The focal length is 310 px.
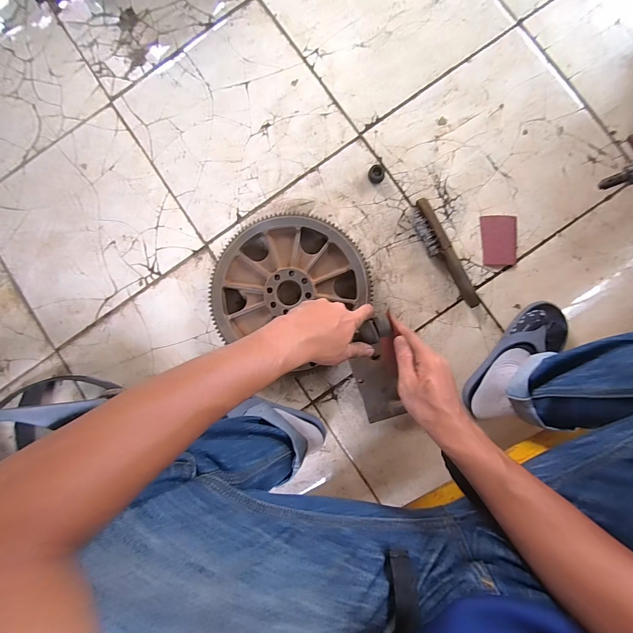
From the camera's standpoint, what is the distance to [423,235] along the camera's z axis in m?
0.618

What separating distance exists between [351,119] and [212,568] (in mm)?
748

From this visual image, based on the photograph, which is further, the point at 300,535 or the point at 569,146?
the point at 569,146

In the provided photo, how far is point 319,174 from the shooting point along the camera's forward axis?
25.90 inches

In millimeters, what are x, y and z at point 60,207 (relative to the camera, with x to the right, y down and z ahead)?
(-564, -241, 685)

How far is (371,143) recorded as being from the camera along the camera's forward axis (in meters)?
0.652

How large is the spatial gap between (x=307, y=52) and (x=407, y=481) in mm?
913

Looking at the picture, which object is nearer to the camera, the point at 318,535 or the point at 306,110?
the point at 318,535

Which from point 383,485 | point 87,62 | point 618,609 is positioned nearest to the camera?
point 618,609

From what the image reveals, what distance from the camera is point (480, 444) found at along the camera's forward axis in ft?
1.069

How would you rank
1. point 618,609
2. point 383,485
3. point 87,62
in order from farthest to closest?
point 87,62 → point 383,485 → point 618,609

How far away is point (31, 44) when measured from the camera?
0.698 m

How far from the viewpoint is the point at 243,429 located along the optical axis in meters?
0.419

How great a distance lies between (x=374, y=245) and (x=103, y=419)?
563 millimetres

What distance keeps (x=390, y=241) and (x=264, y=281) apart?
0.275 metres

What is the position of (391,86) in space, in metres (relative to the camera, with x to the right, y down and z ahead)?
(0.156, -0.477, 0.644)

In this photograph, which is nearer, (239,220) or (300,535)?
(300,535)

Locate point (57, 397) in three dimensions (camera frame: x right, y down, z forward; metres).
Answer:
(-0.559, 0.175, 0.672)

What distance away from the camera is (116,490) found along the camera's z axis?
0.179 meters

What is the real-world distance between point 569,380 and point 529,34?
708 millimetres

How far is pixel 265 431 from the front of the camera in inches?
17.19

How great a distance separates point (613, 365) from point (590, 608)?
23.4 cm

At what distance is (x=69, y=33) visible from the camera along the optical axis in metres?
0.691
